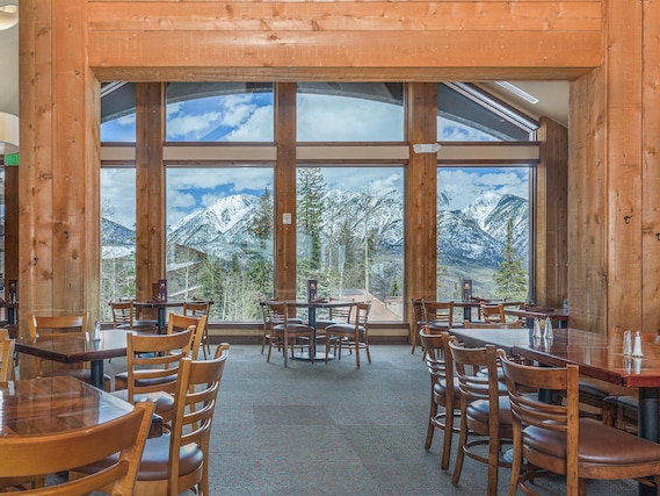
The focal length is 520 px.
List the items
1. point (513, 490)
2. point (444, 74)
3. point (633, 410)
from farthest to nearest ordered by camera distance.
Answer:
point (444, 74)
point (633, 410)
point (513, 490)

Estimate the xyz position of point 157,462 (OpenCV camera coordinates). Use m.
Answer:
(-0.71, 0.89, 2.17)

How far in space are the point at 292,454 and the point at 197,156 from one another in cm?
647

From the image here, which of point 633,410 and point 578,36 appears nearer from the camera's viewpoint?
point 633,410

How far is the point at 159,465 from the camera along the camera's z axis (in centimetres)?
215

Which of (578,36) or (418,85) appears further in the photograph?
(418,85)

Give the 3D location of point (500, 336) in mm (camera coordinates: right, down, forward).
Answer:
(1173, 606, 3550)

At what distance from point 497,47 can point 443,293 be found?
222 inches

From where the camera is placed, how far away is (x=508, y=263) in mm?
9319

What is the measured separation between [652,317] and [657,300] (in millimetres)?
142

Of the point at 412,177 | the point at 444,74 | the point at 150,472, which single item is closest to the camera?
the point at 150,472

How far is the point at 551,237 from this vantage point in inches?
356

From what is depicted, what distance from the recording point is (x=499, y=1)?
4151 mm

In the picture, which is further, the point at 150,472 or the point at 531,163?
the point at 531,163

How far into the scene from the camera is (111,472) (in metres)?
1.32

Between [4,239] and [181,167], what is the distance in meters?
3.32

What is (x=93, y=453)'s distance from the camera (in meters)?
1.25

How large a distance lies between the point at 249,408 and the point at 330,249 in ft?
15.4

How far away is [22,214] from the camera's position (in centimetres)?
415

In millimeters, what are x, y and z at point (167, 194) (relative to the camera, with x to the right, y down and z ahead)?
(-2832, -932, 9185)

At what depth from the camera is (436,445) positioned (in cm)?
381

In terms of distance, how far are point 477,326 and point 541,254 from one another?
16.7 ft

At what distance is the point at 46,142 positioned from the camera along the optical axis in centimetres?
417
